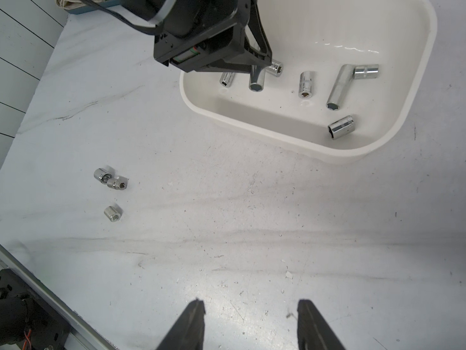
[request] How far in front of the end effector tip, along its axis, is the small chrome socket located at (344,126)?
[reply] 7.2 in
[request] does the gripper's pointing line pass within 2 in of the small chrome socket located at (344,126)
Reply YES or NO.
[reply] NO
